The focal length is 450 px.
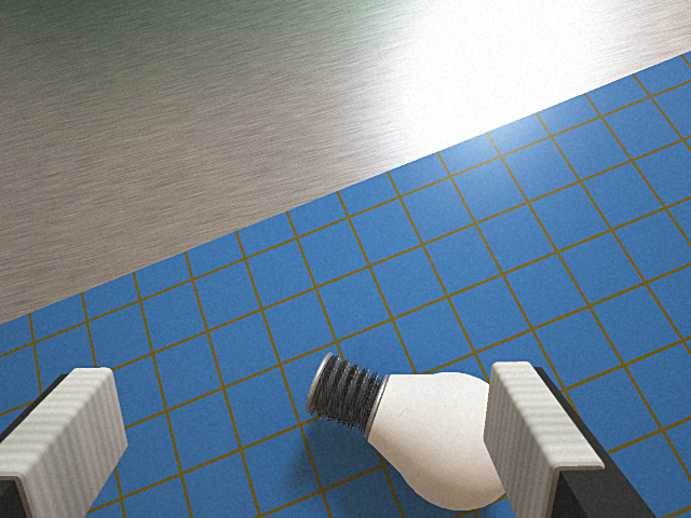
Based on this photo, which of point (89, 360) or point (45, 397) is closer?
point (45, 397)

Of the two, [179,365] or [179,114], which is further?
[179,114]

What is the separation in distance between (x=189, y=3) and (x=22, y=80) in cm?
11.2

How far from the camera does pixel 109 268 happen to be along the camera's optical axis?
0.228m

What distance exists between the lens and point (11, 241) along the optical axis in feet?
0.781

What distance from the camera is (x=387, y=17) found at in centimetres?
26.0

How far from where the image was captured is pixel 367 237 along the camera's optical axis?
0.718 ft

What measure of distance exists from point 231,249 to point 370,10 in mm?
164

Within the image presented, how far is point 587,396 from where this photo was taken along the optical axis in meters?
0.188

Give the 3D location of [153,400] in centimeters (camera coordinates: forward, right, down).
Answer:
(20.5, -8.8, 6.5)

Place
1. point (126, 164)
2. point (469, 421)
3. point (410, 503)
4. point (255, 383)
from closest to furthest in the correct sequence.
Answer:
point (469, 421), point (410, 503), point (255, 383), point (126, 164)

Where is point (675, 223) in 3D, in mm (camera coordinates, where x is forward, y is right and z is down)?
(207, 153, -16)

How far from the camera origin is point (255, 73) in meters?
0.257

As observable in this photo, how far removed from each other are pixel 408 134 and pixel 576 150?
0.083m

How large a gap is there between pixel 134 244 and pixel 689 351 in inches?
10.32

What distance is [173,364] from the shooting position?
209mm

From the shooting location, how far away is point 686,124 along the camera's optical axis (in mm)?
221

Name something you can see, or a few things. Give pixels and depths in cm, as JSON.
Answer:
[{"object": "bulb", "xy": [416, 427], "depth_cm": 15.1}]
